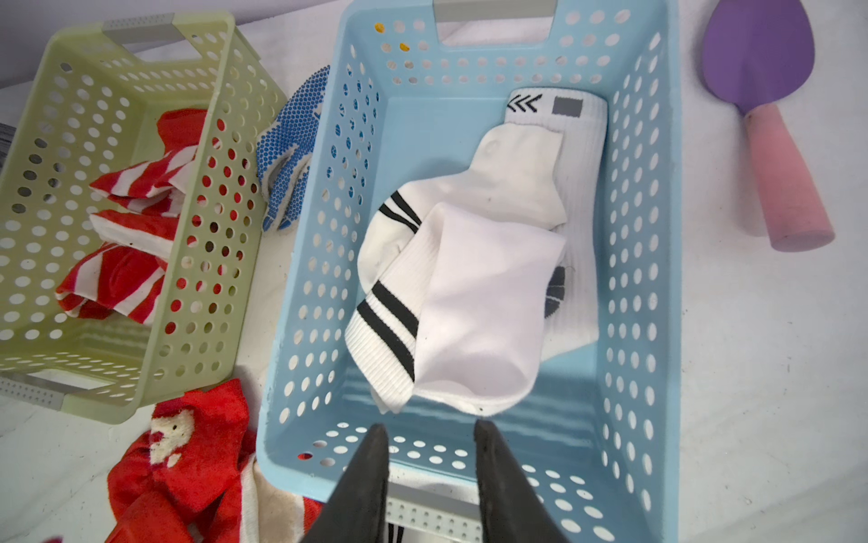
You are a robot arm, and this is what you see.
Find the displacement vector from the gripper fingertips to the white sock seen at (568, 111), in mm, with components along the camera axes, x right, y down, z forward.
109, -163, 145
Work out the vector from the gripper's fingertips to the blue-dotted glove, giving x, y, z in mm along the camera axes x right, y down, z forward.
-136, -153, 191
